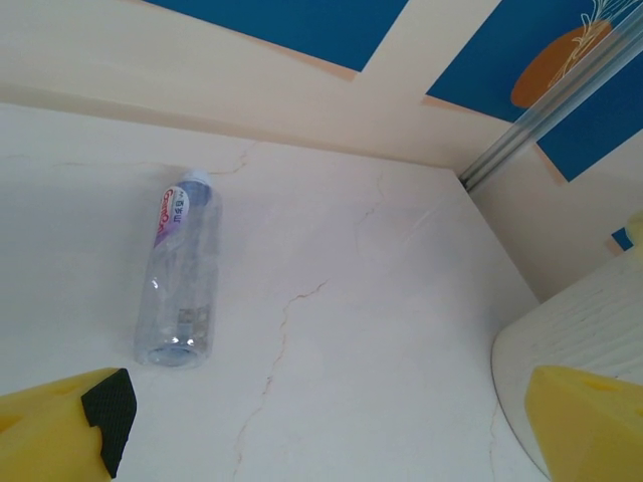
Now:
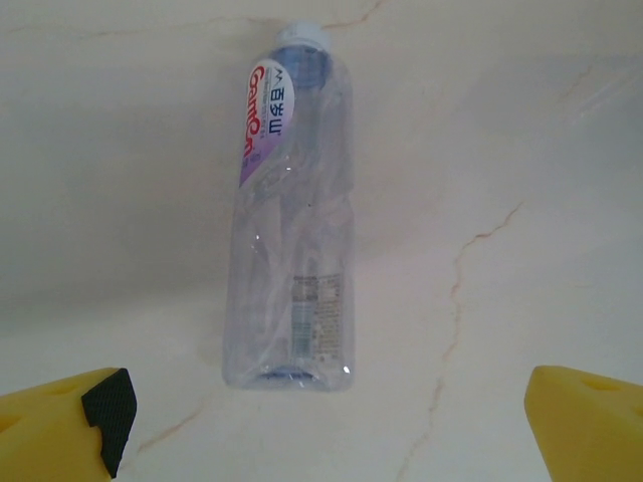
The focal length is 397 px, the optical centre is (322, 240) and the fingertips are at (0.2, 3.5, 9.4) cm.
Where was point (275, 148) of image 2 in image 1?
[176, 229]
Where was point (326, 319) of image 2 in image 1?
[198, 333]
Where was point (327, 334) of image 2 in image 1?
[199, 341]
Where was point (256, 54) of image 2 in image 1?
[166, 184]
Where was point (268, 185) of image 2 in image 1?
[171, 247]
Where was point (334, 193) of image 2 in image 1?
[207, 254]
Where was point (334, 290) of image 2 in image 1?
[205, 315]
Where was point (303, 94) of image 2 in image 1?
[194, 205]
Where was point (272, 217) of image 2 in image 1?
[172, 263]
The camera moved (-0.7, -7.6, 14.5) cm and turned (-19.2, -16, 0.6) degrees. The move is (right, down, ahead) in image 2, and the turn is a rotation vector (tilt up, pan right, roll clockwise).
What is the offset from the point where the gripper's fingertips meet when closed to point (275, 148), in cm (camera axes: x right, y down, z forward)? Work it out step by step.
Match in image 1: (176, 229)
Lens distortion: small
Without the rotation = (176, 229) rotated by (19.2, 16, -0.6) degrees = (288, 95)
Shift in y = 95 - 148 = -53 px
Pixels from centre = 95 - 240 = -145 px
Depth = (focal length × move down - pixels from centre × move ahead) / shift = (397 × (-7.6) - (-145) × 14.5) / (-53) = (-3017.2 - (-2102.5)) / (-53) = -914.7 / (-53) = 17.3 cm
Right of the camera = (x - centre x) × depth / focal length = (275 - 322) × 17.3 / 397 = -2.0 cm
Down from the camera = (y - centre y) × depth / focal length = (148 - 240) × 17.3 / 397 = -4.0 cm
From the fingertips = (right, down, depth) - fingertips = (-2.0, -4.0, 17.3) - (0.2, 3.5, 9.4) = (-2.2, -7.5, 7.9) cm
Between the fingers? no
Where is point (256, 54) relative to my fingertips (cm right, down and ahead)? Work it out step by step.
Match in image 1: (166, 184)
Lens distortion: small
Without the rotation = (166, 184) rotated by (19.2, 16, -0.6) degrees = (274, 46)
Shift in x = 274 - 256 = 18 px
Pixels from centre = 274 - 322 = -48 px
Depth = (focal length × move right - pixels from centre × move ahead) / shift = (397 × (-0.7) - (-48) × 14.5) / 18 = (-277.9 - (-696)) / 18 = 418.1 / 18 = 23.2 cm
Right of the camera = (x - centre x) × depth / focal length = (256 - 322) × 23.2 / 397 = -3.9 cm
Down from the camera = (y - centre y) × depth / focal length = (54 - 240) × 23.2 / 397 = -10.9 cm
From the fingertips = (right, down, depth) - fingertips = (-3.9, -10.9, 23.2) - (0.2, 3.5, 9.4) = (-4.1, -14.4, 13.8) cm
Between the fingers? no
